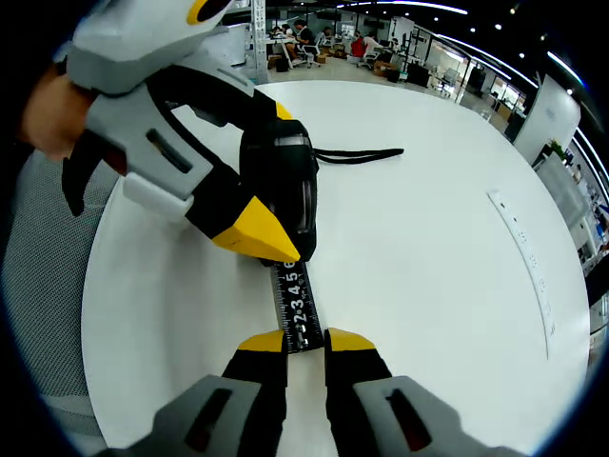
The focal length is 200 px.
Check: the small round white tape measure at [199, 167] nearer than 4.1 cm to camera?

I can't see the small round white tape measure here.

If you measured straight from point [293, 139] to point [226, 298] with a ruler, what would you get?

11.6 cm

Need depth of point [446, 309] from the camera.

13.0 cm

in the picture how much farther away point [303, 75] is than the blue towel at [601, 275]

I don't see the blue towel anywhere in the frame.

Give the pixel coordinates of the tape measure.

[280, 186]

